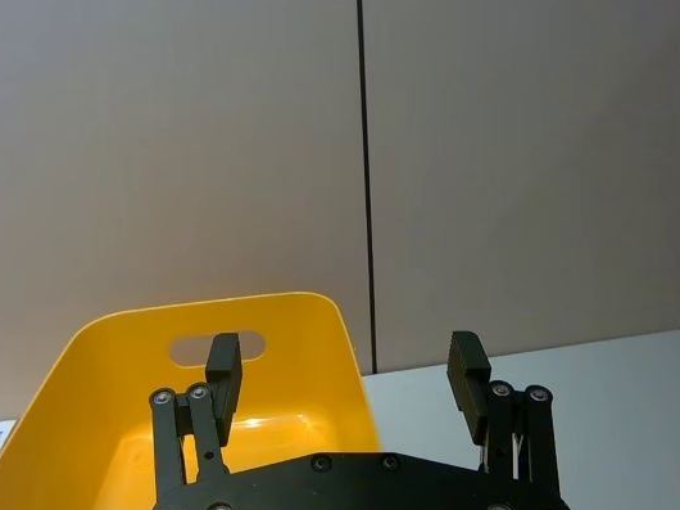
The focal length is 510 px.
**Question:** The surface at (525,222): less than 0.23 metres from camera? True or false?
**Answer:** False.

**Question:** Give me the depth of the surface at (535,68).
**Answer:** Around 0.393 metres.

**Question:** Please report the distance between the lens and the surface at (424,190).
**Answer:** Around 0.423 metres.

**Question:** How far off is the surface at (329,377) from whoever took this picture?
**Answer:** Around 0.409 metres.

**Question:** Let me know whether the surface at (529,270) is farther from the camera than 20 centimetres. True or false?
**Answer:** True.

